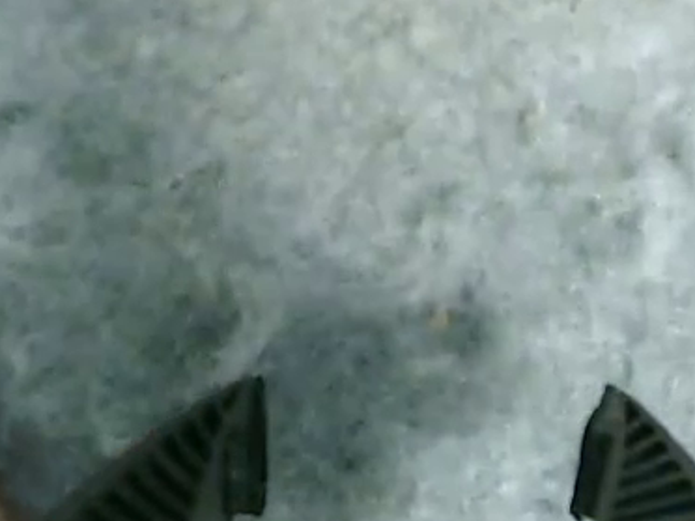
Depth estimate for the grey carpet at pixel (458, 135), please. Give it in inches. About 6.6 inches
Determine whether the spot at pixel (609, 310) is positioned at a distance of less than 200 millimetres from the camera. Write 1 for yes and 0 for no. 1
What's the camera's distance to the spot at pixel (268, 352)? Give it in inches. About 6.0 inches
